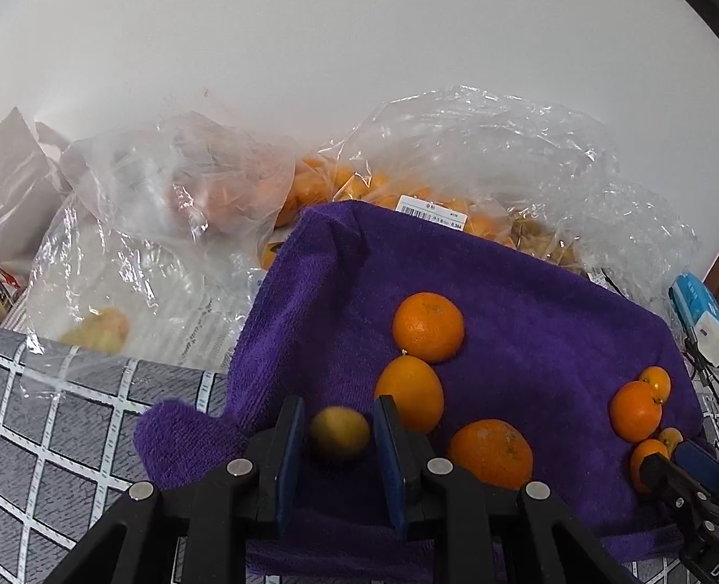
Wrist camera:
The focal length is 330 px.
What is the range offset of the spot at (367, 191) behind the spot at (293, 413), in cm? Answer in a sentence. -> Relative to the spot at (293, 413), the spot at (367, 191) is further back by 16.4 cm.
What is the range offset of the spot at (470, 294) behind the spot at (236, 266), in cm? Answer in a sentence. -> Relative to the spot at (236, 266), the spot at (470, 294) is further back by 4.7 cm.
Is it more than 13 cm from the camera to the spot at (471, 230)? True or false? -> true
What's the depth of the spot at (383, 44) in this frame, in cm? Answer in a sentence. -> From the viewpoint of this photo, the spot at (383, 44) is 25.5 cm away.
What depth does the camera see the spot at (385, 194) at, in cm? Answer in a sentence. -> The spot at (385, 194) appears at a camera distance of 26.3 cm.
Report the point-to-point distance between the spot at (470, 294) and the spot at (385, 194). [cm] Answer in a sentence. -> The distance separating the spot at (470, 294) and the spot at (385, 194) is roughly 10.6 cm.
